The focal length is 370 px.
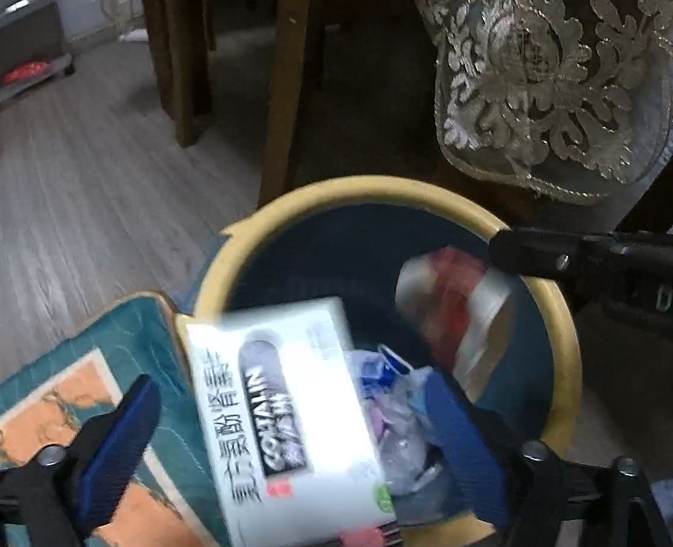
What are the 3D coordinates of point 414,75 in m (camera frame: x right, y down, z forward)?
(0.251, -0.596, 0.995)

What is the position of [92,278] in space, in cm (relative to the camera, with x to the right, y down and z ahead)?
(-38.1, 0.6, 49.1)

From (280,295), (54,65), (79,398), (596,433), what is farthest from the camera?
(54,65)

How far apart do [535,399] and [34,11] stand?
5.036 ft

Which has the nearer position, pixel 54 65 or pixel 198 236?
pixel 198 236

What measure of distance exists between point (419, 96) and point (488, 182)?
75.4 cm

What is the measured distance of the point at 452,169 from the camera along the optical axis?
31.2cm

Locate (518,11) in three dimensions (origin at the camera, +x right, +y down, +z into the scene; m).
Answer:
(0.118, -0.160, 0.167)

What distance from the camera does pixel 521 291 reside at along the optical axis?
0.877 feet

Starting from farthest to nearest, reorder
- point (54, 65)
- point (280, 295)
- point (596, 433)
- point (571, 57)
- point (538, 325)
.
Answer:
point (54, 65), point (596, 433), point (280, 295), point (538, 325), point (571, 57)

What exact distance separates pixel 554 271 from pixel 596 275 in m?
0.035

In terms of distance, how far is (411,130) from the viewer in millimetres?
805

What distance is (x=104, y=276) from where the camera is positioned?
1.629 ft

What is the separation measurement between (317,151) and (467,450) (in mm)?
698

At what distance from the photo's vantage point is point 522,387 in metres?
0.253

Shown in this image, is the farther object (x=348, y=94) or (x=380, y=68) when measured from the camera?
(x=380, y=68)

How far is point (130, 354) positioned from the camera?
0.689 feet

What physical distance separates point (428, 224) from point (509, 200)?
74mm

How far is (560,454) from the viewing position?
178mm

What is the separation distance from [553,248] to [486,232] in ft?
0.554

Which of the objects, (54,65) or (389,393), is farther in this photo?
(54,65)

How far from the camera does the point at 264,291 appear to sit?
270 millimetres

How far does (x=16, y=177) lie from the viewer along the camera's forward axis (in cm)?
59.7
